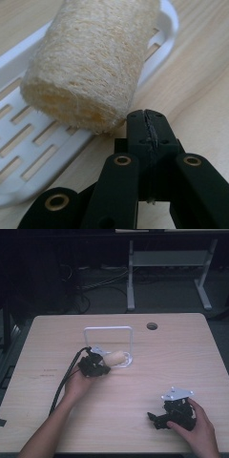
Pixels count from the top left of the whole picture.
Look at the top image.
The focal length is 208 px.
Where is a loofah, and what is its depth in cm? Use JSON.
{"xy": [91, 61], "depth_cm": 8.7}
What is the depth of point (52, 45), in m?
0.085
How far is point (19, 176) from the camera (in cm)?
10.4
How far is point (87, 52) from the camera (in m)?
0.087
